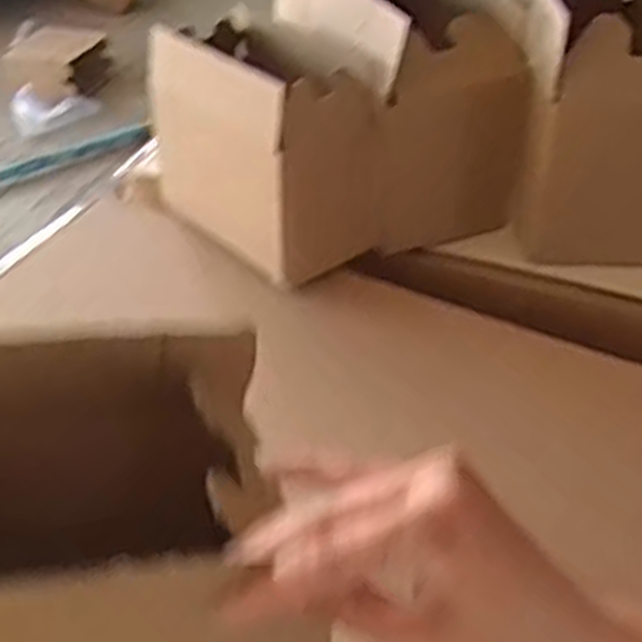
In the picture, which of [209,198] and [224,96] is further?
[209,198]

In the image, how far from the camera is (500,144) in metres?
0.904

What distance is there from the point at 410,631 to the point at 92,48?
106.90 inches

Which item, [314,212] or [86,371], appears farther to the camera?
[314,212]

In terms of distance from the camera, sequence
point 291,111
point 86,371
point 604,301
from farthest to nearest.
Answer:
point 604,301, point 291,111, point 86,371

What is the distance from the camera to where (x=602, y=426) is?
2.523 feet

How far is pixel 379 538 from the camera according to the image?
1.006 ft

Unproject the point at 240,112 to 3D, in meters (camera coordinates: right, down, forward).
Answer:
(-0.069, -0.177, 0.825)

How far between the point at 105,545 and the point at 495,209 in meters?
0.585

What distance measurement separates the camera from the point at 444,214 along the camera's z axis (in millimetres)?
901

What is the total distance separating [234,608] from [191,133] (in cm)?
64.1

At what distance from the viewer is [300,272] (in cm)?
86.2

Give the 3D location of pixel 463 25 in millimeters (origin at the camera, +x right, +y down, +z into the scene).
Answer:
(123, -258, 864)

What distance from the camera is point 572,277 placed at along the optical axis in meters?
0.881

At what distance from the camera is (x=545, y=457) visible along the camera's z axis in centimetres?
78.1

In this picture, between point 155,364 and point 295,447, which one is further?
point 295,447

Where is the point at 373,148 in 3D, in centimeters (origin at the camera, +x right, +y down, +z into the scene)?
(4.4, -14.7, 83.5)

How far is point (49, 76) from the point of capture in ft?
8.931

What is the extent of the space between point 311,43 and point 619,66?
0.271 m

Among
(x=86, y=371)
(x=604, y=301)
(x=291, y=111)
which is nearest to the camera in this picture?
(x=86, y=371)

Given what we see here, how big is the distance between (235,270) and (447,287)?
0.636 ft

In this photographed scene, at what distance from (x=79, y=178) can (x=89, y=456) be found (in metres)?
2.152

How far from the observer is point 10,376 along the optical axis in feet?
1.338
